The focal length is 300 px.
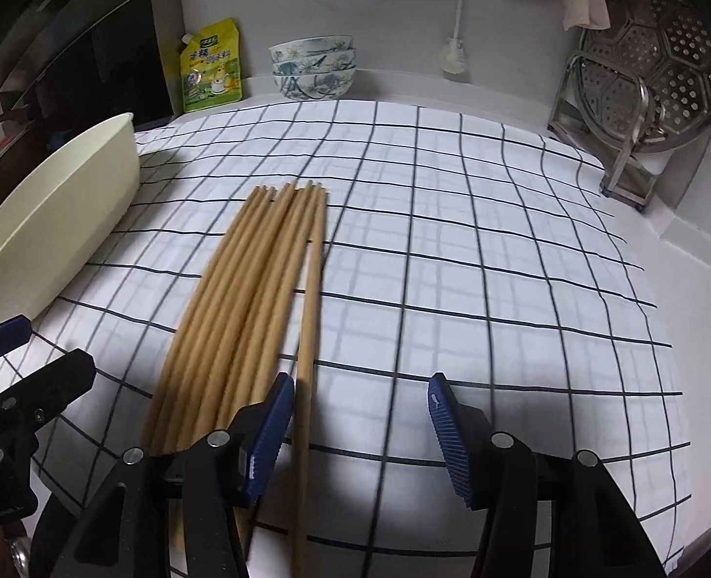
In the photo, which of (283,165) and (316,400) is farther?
(283,165)

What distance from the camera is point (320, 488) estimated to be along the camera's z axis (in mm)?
100

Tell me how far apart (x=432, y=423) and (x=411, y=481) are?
1.06 inches

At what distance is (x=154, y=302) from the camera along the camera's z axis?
0.16m

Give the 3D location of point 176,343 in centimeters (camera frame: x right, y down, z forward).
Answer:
(-9.3, 2.7, 13.4)

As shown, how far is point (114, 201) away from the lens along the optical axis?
0.19 m

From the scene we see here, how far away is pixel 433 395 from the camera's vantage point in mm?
107

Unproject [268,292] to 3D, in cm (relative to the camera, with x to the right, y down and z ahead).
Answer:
(-4.6, 0.1, 15.6)

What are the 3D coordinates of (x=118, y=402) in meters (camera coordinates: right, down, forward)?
(-0.127, 0.057, 0.115)

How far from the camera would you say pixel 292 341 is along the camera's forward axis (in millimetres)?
142

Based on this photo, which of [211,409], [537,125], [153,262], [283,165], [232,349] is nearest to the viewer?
[211,409]

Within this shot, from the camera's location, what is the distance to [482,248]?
184mm

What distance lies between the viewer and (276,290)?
0.16 meters

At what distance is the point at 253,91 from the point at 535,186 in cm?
48.4

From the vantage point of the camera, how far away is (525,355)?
0.445 feet

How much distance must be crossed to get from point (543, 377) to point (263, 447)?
0.436 ft

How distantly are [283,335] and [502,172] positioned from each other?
250mm

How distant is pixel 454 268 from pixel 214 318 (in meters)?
0.14

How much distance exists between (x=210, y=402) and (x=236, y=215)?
133 millimetres

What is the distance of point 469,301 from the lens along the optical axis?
158 millimetres

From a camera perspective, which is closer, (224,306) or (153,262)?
(224,306)

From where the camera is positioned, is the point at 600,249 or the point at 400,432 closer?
the point at 400,432

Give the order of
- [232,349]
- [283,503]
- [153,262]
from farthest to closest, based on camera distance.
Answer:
[153,262]
[232,349]
[283,503]
